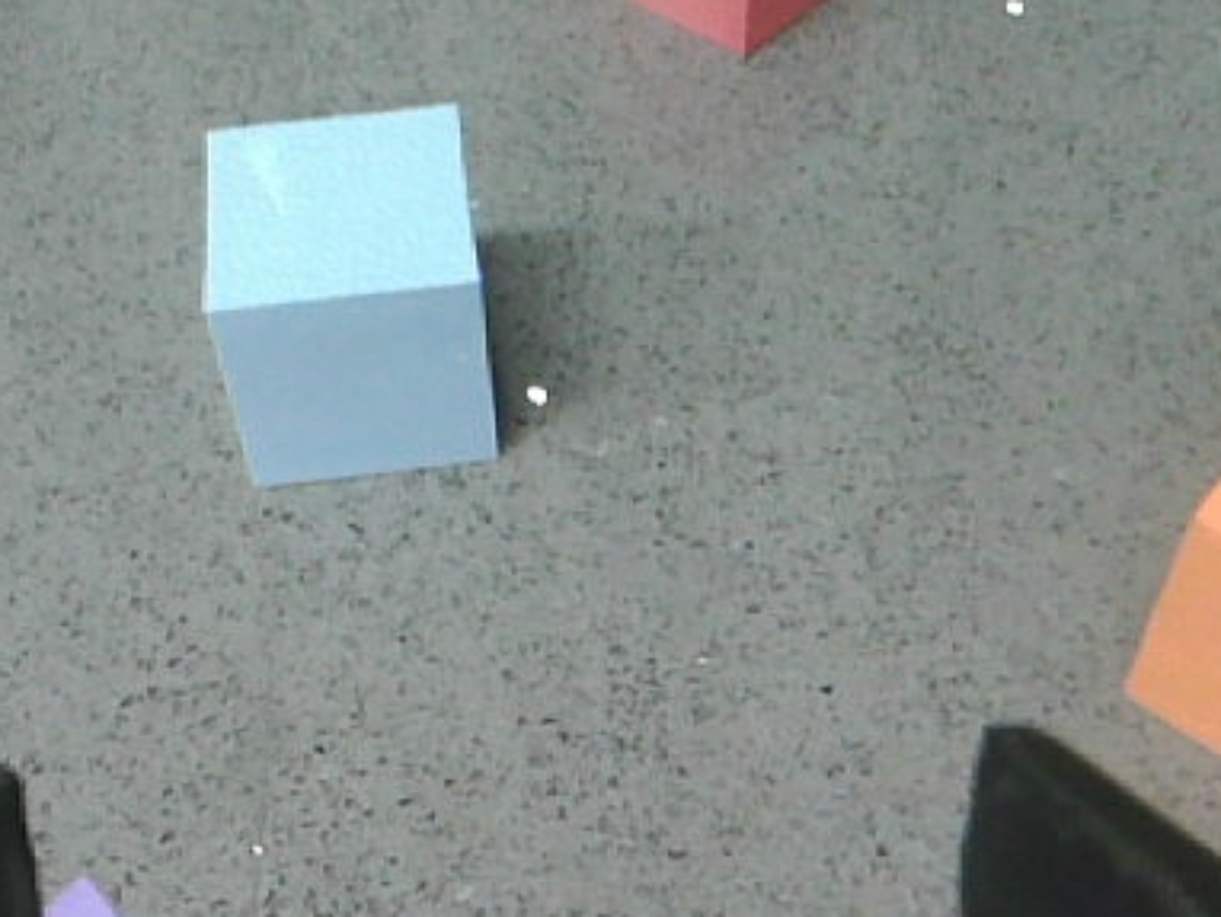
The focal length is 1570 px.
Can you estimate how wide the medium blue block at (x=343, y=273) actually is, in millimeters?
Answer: approximately 59 millimetres
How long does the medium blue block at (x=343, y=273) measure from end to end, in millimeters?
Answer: approximately 84 millimetres
